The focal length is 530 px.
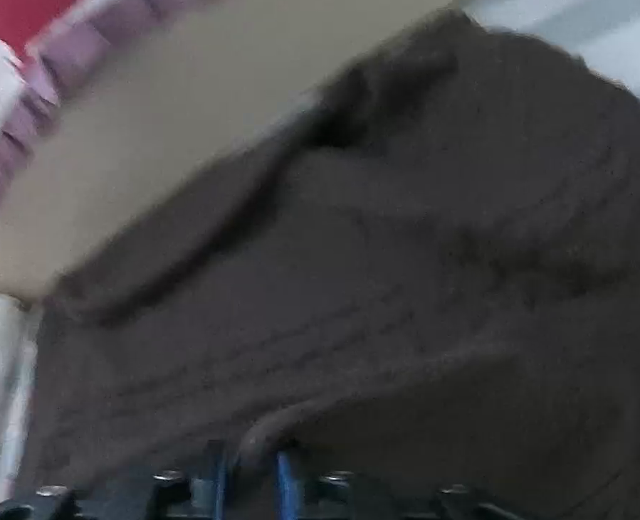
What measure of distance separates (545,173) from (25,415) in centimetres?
62.5

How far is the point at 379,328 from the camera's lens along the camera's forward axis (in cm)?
31.2

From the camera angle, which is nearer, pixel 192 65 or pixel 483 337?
pixel 483 337

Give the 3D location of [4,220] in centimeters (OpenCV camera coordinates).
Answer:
(-41.2, -6.5, 61.4)

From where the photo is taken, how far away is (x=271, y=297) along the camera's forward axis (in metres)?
0.389

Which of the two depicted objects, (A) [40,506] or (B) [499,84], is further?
(B) [499,84]

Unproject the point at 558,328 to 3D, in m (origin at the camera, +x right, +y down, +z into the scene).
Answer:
(0.114, 0.029, 0.233)

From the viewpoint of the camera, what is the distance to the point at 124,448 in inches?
15.56

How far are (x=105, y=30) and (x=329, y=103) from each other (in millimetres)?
227

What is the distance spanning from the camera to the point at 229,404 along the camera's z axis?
13.92 inches

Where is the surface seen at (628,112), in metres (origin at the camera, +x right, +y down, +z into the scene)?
(0.166, -0.084, 0.243)

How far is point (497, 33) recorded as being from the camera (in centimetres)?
35.1

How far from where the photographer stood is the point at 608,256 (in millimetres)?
227

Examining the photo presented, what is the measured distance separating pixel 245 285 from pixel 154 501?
34.1 cm

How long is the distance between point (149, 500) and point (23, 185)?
624 millimetres

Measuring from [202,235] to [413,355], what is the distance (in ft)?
0.795

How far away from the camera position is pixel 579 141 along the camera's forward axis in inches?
10.16

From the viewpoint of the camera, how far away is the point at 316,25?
1.627 ft

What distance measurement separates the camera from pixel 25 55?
0.433 metres

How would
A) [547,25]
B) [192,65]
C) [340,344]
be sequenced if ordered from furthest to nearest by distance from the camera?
[192,65], [547,25], [340,344]

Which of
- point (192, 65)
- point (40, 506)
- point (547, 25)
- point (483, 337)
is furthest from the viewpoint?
point (192, 65)

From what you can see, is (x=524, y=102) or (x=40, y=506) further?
(x=524, y=102)

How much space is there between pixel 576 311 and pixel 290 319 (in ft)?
0.644
